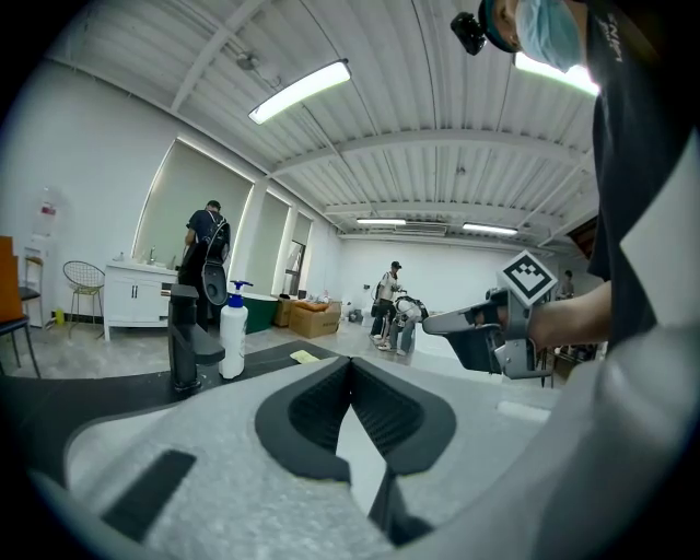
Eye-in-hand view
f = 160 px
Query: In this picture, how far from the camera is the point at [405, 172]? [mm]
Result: 2433 mm.
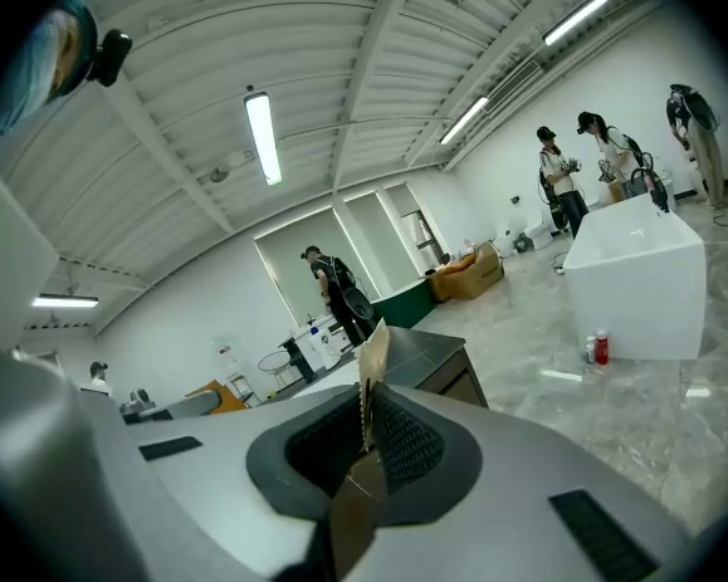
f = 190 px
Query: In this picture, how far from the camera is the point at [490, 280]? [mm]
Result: 2604 mm.
